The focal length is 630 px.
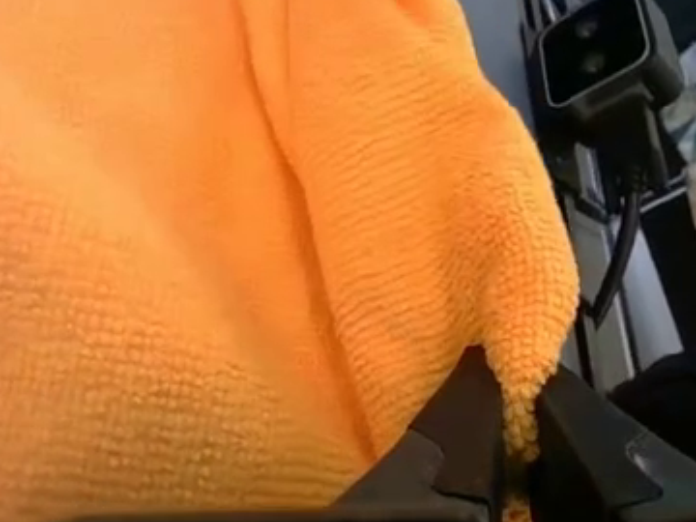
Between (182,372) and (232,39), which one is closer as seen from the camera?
(182,372)

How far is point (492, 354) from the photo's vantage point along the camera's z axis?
0.308 feet

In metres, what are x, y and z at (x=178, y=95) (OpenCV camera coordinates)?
(-0.034, -0.034, 0.138)

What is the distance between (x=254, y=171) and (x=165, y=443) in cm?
6.0

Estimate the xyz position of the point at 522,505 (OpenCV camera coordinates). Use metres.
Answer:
(0.026, 0.036, 0.089)

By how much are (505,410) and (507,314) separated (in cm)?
1.7

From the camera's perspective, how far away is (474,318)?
0.103 m

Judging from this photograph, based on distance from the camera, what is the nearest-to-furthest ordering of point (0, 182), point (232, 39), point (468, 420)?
point (468, 420)
point (0, 182)
point (232, 39)

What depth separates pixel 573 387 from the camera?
0.085m

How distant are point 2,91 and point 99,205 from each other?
2.5cm

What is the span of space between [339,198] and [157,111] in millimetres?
41

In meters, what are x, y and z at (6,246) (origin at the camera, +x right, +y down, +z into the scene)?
(-0.050, -0.002, 0.102)

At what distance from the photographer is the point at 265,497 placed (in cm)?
10.7

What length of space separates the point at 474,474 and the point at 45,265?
0.240 feet

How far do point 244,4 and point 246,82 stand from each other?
0.065 ft

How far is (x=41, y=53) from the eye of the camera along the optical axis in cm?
12.5

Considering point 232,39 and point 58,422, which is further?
point 232,39

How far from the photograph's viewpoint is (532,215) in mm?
103

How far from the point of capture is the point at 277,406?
0.108m

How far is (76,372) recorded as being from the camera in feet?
0.325

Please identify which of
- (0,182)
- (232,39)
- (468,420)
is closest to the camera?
(468,420)

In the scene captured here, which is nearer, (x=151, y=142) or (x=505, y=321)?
(x=505, y=321)

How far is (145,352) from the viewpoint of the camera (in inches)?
4.01
